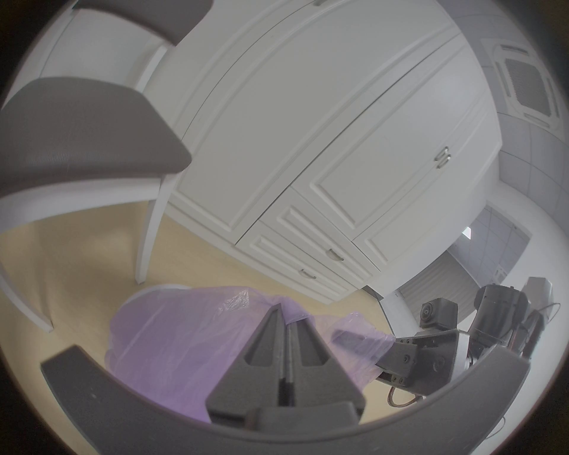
**Please compare the spot at pixel (x=327, y=151) and the spot at pixel (x=255, y=94) and say which is nearer to the camera.**
spot at pixel (x=255, y=94)

**Let me know the depth of the spot at pixel (x=230, y=262). Report lengths in mm. Roughly is fine. Number only.**
697

**Give the depth of the spot at pixel (x=330, y=98) relative to the camera. Report lengths in mm. Roughly is fine. Number only.**
377

**What's nearer the camera in this picture, the spot at pixel (x=165, y=270) or the spot at pixel (x=169, y=132)?**
spot at pixel (x=169, y=132)

**Along the viewing direction, how far away is the spot at pixel (x=389, y=242)? Report lengths in mm. Roughly is fine. Number only.**
707

